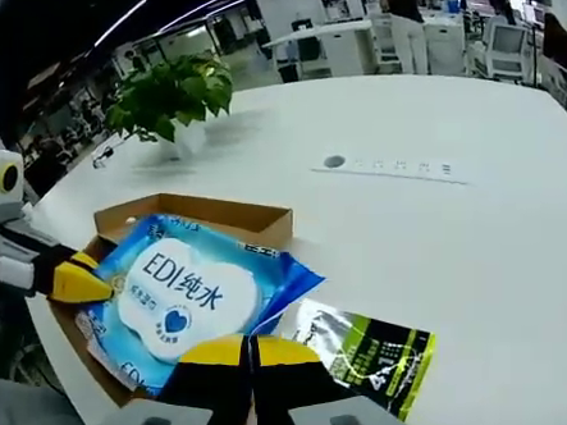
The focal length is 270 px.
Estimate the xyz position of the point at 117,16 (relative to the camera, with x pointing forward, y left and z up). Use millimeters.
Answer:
(3567, 3172, 4044)

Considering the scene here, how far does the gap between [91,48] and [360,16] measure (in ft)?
18.457

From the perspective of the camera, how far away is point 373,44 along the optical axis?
263.2cm

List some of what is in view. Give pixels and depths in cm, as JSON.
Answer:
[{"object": "white table", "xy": [480, 208], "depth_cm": 32.2}, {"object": "box", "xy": [202, 210], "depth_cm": 44.3}, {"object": "potted plant", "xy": [174, 94], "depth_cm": 59.3}]

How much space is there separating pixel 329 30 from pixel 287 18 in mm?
2514

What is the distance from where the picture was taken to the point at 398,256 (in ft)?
1.029

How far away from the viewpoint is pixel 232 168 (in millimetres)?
599

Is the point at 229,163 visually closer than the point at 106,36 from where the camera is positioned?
Yes

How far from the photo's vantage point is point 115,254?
0.187 metres

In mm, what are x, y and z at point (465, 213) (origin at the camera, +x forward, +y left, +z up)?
(325, -264, 0)

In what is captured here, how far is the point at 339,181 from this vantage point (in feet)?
1.499

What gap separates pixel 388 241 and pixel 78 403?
504 mm

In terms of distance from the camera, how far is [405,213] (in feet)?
1.188

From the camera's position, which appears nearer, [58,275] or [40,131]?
[58,275]

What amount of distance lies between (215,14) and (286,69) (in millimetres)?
2792

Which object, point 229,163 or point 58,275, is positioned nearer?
point 58,275

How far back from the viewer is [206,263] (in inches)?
6.36

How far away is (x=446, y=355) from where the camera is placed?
0.207 metres
